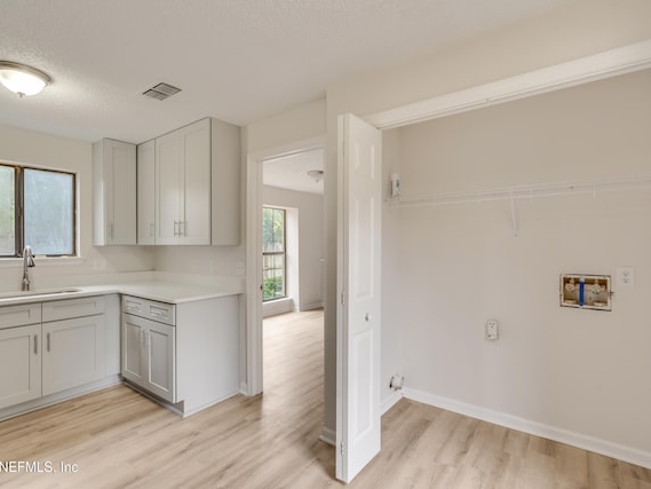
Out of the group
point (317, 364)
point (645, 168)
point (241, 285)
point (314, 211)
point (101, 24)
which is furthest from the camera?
point (314, 211)

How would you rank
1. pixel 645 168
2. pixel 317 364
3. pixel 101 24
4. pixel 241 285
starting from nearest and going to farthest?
pixel 101 24
pixel 645 168
pixel 241 285
pixel 317 364

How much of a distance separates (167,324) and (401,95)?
238cm

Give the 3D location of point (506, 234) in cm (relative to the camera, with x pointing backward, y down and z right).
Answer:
(-260, -8, 136)

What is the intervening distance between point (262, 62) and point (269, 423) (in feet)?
8.29

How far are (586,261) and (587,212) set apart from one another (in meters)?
0.33

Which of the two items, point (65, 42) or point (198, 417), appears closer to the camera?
point (65, 42)

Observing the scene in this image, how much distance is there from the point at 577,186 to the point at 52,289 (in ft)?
14.7

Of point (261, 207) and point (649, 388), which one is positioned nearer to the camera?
point (649, 388)

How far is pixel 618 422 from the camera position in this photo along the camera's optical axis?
220 centimetres

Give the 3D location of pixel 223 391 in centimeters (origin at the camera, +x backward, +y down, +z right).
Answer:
(-299, 129, -90)

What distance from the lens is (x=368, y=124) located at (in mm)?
2125

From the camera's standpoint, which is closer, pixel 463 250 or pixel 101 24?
pixel 101 24

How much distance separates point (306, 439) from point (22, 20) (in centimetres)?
289

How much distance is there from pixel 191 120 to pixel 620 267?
3.39 metres

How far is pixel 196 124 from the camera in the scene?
3042 millimetres

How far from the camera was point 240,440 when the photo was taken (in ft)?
7.78

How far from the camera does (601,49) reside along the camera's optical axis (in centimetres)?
150

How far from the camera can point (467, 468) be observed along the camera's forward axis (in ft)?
6.88

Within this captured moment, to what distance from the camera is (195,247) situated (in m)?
3.59

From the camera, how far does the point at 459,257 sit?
2811mm

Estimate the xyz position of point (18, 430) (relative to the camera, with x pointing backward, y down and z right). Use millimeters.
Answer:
(-2486, 1372, -2273)

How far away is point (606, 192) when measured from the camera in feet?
7.31
